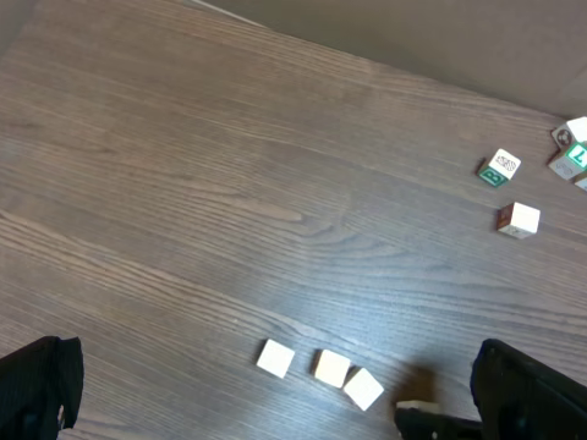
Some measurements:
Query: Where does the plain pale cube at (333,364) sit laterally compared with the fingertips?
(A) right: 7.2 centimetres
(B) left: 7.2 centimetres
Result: (A)
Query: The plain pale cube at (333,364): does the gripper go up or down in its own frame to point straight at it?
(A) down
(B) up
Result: (A)
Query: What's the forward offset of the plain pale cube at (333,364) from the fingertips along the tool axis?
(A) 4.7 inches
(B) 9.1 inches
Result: (B)
